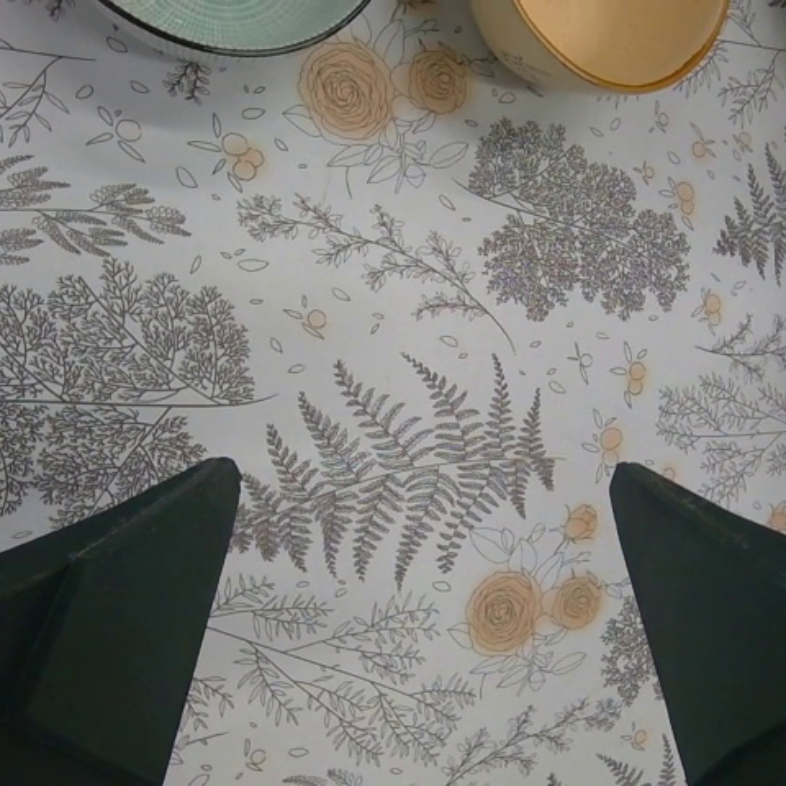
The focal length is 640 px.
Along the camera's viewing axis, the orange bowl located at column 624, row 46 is 10.7 inches out.
